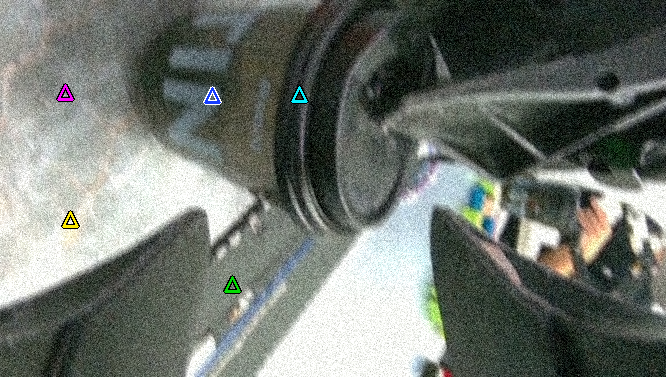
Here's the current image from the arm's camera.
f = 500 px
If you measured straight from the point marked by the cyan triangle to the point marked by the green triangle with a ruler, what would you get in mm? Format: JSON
{"estimate_mm": 189}

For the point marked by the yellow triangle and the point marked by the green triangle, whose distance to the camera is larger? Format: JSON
{"estimate": "point marked by the green triangle"}

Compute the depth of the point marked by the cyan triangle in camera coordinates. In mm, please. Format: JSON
{"estimate_mm": 146}

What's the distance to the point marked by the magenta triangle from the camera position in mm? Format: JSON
{"estimate_mm": 182}

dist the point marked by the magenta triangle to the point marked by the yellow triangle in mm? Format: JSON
{"estimate_mm": 51}

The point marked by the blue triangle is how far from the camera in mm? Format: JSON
{"estimate_mm": 169}

